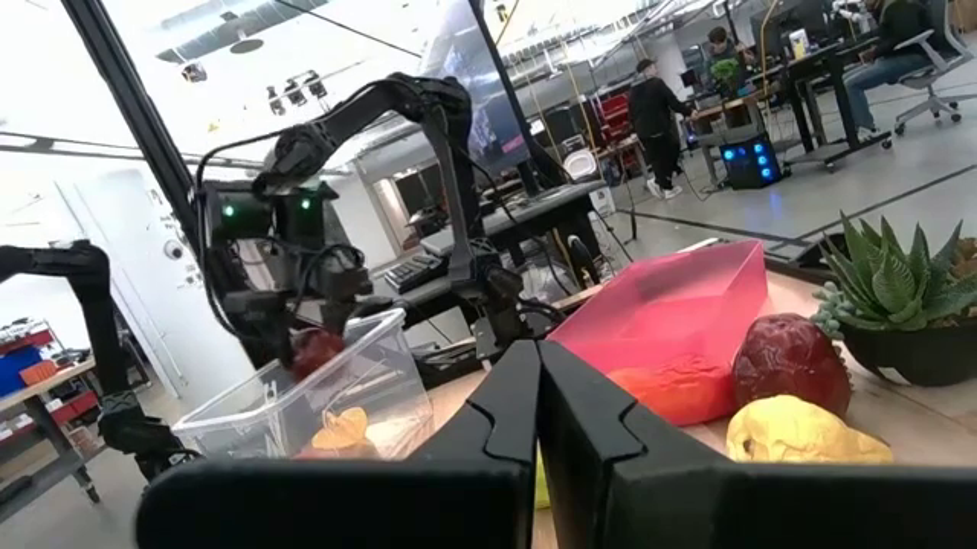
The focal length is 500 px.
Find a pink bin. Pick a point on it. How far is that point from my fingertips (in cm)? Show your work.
Where the fingertips would meet: at (537, 362), depth ~ 10.9 cm
Pink bin: at (677, 307), depth ~ 68.8 cm
Ahead = object depth - fingertip depth = 68.8 - 10.9 = 57.9 cm
Right of the fingertips ~ 25.0 cm
Down from the fingertips ~ 2.3 cm
Total distance = sqrt(ahead**2 + right**2 + down**2) = sqrt(57.9**2 + 25.0**2 + 2.3**2) = 63.1 cm
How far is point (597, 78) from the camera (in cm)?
471.1
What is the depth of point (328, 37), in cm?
417.2
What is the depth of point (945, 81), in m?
3.840
